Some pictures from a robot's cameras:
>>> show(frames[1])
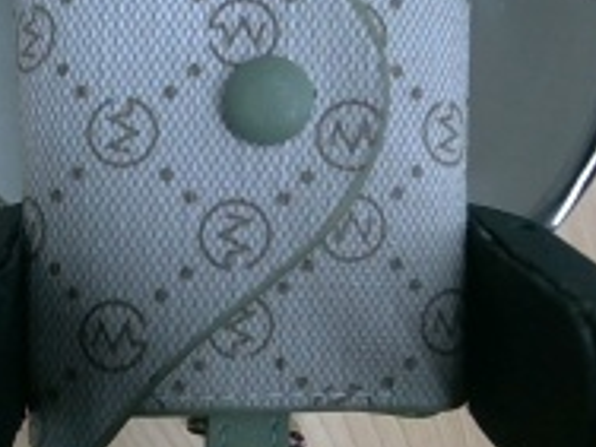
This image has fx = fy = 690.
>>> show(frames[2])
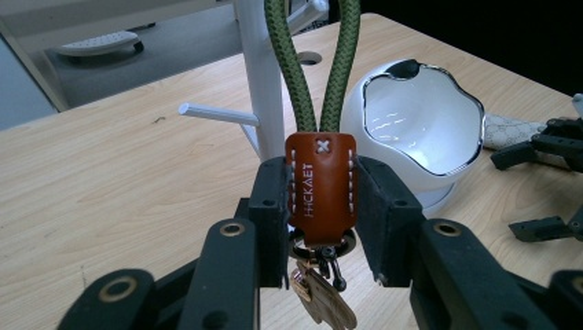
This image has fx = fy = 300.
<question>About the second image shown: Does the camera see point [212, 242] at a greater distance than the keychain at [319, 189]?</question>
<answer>No.</answer>
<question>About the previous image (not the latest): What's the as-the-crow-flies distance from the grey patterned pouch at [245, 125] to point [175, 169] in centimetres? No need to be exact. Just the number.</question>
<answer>1</answer>
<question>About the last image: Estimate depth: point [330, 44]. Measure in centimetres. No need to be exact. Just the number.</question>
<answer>55</answer>
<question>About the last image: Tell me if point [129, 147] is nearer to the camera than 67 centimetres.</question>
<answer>Yes.</answer>
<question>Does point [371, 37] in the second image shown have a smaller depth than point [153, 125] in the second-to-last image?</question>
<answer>No.</answer>
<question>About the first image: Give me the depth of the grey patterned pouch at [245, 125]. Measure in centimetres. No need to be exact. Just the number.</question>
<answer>8</answer>
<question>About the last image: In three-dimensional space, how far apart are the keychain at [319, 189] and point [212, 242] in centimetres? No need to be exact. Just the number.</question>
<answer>4</answer>
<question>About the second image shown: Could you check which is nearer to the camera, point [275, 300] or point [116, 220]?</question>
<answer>point [275, 300]</answer>
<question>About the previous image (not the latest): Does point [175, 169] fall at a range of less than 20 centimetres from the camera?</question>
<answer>Yes.</answer>
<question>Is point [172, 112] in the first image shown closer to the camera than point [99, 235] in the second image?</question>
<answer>Yes.</answer>
